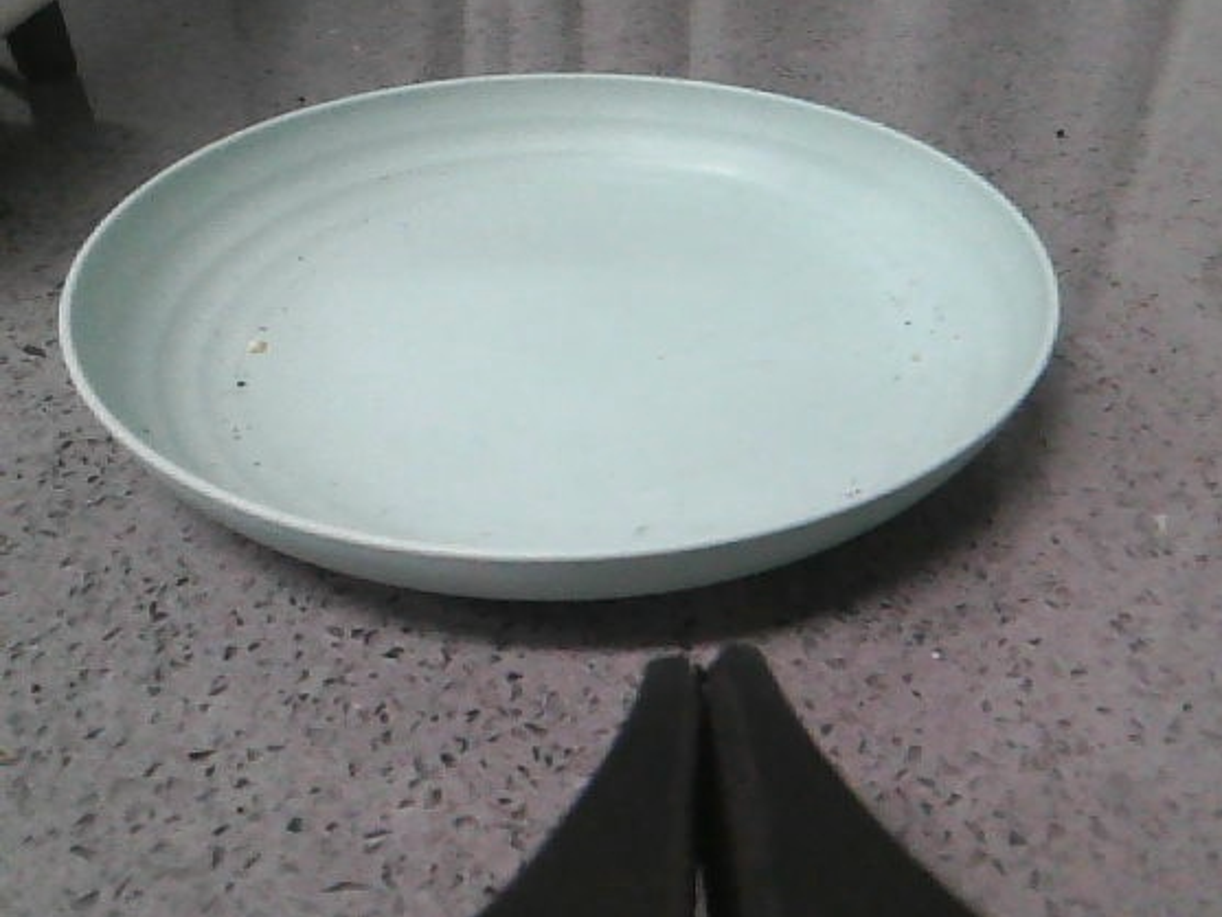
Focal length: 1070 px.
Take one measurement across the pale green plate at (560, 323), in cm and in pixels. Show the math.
Real size ≈ 18.2 cm
Edge pixels: (60, 337), (1056, 337)
Size in the image = 1056 − 60 = 996 px
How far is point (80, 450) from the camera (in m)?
0.21
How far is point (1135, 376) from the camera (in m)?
0.25
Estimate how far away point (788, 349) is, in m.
0.25
